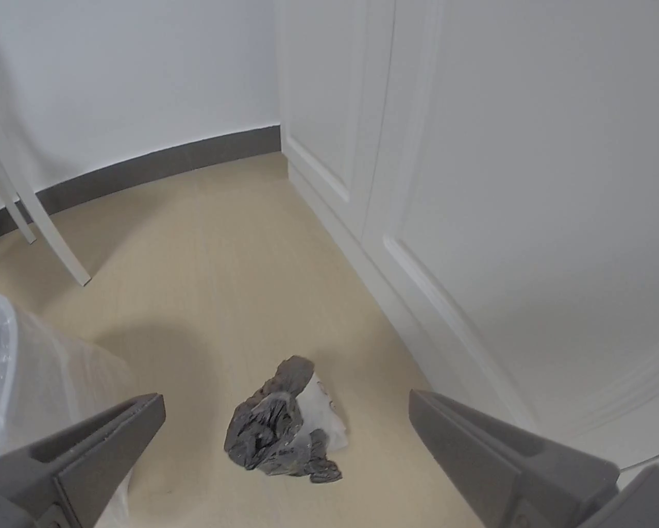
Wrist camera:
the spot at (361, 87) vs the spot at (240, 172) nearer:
spot at (361, 87)
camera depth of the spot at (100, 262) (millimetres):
469
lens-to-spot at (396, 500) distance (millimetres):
264
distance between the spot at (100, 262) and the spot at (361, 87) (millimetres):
623
